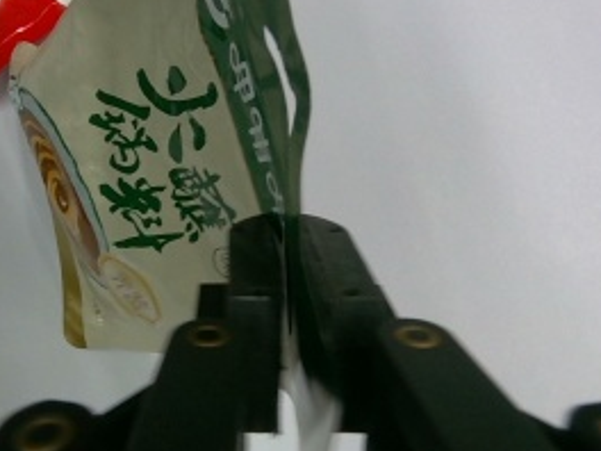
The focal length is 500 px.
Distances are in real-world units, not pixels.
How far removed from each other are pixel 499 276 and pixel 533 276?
0.02 m

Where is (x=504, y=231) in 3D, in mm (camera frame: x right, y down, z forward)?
(105, 3, 271)

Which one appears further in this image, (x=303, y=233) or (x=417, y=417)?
(x=303, y=233)

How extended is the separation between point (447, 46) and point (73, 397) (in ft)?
0.84

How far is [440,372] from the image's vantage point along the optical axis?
0.06 metres

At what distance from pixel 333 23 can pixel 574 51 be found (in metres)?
0.15

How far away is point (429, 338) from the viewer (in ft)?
0.23

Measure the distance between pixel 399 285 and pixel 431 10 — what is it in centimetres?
15.6

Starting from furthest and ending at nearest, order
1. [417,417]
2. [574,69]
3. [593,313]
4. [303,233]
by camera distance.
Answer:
[574,69] > [593,313] > [303,233] > [417,417]

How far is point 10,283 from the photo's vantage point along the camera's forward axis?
0.19 meters

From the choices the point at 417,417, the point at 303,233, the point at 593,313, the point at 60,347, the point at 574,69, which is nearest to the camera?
the point at 417,417

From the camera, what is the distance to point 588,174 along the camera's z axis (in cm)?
29.6

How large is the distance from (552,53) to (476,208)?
11.3 centimetres

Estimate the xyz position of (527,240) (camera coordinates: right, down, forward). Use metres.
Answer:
(0.118, 0.008, 0.275)

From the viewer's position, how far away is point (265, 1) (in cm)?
9.0

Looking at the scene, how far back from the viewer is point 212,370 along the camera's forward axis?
61 millimetres

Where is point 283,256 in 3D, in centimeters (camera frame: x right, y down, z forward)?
(-0.3, 0.6, 9.4)

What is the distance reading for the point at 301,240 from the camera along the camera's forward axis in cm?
9.5

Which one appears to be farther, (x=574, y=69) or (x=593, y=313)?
(x=574, y=69)

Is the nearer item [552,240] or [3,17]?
[3,17]

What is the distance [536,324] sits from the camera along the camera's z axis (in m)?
0.27

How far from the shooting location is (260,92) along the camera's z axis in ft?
0.31

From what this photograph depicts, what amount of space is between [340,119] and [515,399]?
6.41 inches
